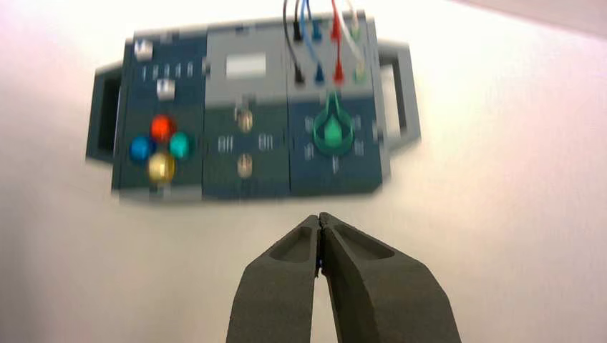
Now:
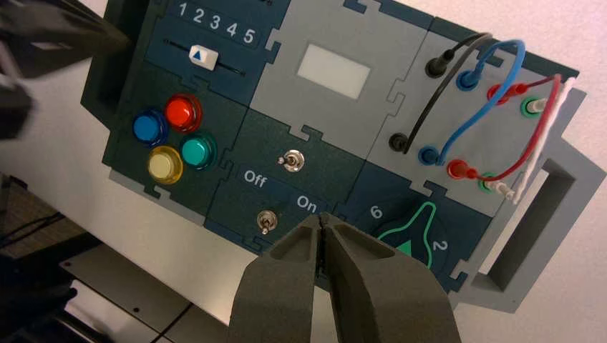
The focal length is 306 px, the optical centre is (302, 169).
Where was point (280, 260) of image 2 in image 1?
on the gripper
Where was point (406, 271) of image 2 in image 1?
on the gripper
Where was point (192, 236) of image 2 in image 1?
out of view
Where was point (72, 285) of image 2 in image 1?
out of view
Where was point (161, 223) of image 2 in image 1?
out of view
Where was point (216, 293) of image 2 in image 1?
out of view
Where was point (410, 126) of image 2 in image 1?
hidden
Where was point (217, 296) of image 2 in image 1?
out of view
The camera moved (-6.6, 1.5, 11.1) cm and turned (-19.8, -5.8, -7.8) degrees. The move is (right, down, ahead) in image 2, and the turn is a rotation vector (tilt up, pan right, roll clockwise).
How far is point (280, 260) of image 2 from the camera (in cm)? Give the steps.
Same point in image 1: it moves with the camera, so can't triangulate
Estimated depth: about 8.7 cm
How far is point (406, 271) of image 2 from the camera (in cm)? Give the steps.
Same point in image 1: it moves with the camera, so can't triangulate
Estimated depth: about 8.1 cm
